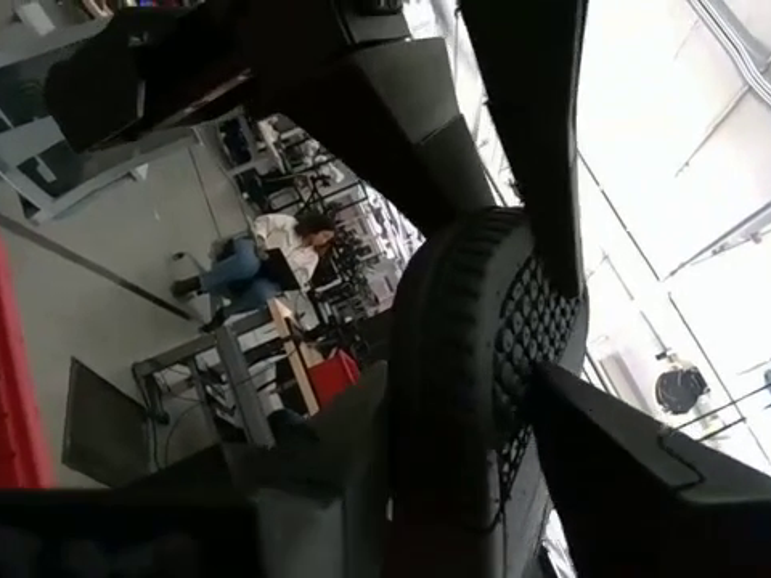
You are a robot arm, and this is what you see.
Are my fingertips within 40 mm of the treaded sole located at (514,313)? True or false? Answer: true
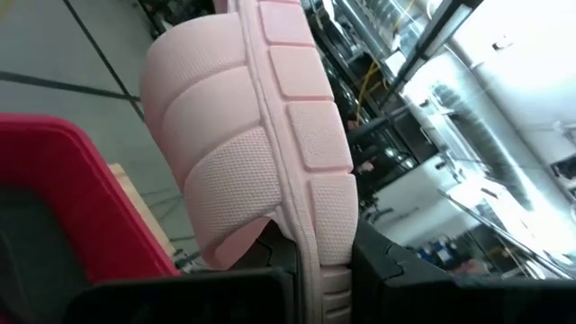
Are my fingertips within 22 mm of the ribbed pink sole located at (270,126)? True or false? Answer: false
